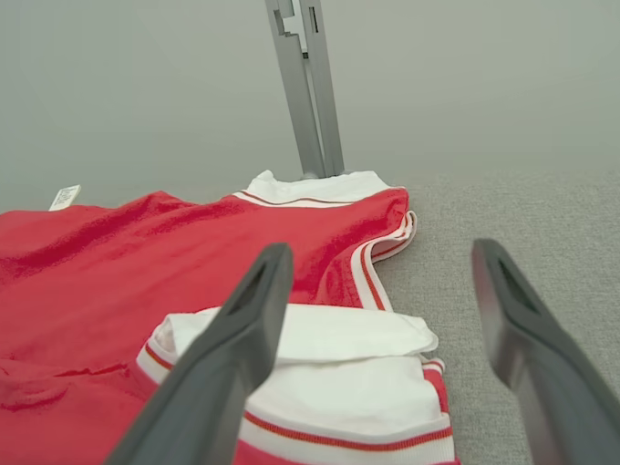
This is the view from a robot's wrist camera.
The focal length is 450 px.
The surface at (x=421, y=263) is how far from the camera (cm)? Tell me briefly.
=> The surface at (x=421, y=263) has a depth from the camera of 30.5 cm.
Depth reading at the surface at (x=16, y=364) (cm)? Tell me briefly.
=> Along the camera's viewing axis, the surface at (x=16, y=364) is 28.0 cm out.
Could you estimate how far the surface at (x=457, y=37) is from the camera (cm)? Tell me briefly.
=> From the viewpoint of this photo, the surface at (x=457, y=37) is 61.3 cm away.
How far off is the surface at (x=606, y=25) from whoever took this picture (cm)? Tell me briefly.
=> The depth of the surface at (x=606, y=25) is 55.3 cm.
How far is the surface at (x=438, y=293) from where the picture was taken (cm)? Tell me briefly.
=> In this image, the depth of the surface at (x=438, y=293) is roughly 27.7 cm.
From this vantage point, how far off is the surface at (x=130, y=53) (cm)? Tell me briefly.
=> Seen from the camera, the surface at (x=130, y=53) lies at a depth of 74.7 cm.
